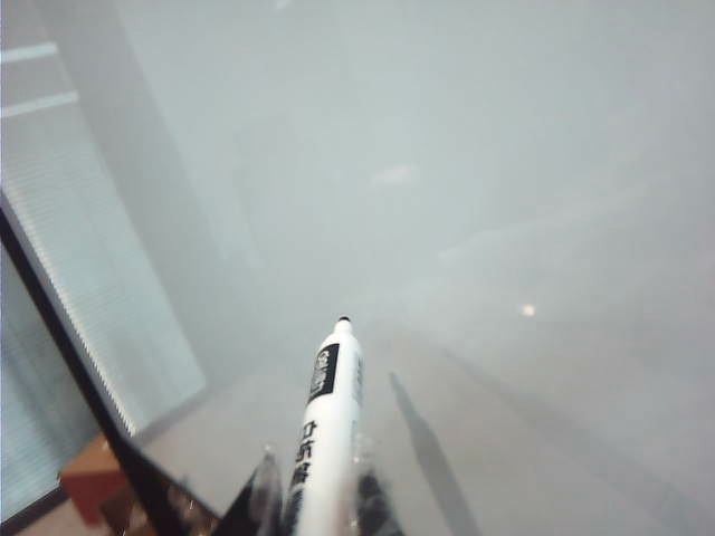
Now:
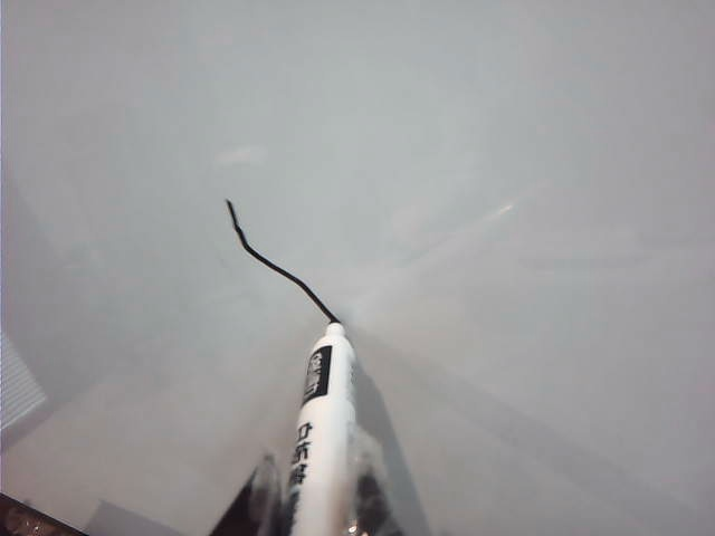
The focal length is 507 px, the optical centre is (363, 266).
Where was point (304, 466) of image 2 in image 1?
on the gripper
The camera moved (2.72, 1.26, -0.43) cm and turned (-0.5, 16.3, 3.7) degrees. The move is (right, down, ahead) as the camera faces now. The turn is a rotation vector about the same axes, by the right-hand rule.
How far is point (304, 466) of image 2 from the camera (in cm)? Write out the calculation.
Same point in image 1: it moves with the camera, so can't triangulate
Estimated depth ≈ 10.5 cm
